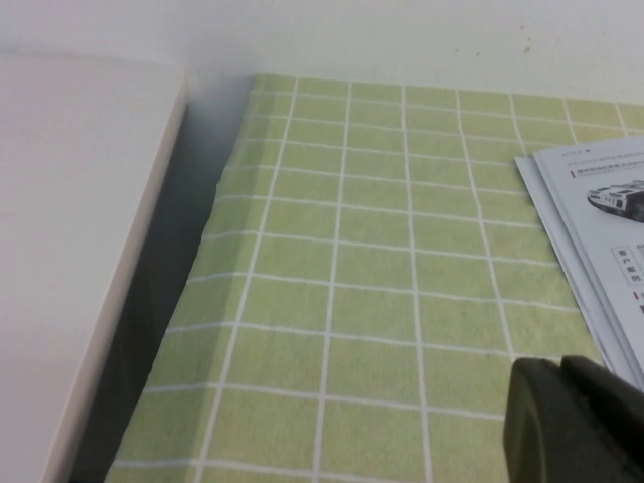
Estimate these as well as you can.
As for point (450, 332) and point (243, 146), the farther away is point (243, 146).
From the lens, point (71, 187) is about 44 centimeters away.
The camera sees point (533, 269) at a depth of 40 centimeters.
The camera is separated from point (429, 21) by 56 centimeters.
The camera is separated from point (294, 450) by 28 centimeters.
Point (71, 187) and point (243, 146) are 14 centimeters apart.
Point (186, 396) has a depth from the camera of 30 centimeters.
